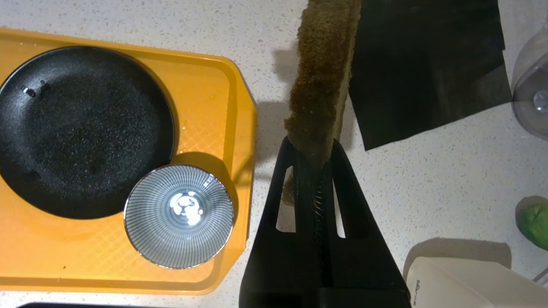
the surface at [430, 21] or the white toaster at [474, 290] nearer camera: The white toaster at [474, 290]
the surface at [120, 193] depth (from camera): 36.7cm
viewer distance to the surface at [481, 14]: 43.8cm
